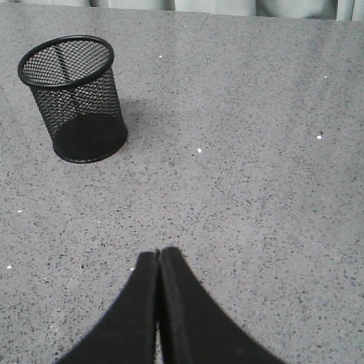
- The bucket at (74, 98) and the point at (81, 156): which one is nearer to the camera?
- The bucket at (74, 98)
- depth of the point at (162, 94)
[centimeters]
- 46.2 centimeters
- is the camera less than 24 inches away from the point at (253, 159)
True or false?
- True
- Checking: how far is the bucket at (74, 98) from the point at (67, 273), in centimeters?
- 14.8 centimeters
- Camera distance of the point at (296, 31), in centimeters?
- 53.7 centimeters
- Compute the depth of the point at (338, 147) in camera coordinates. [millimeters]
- 381 millimeters
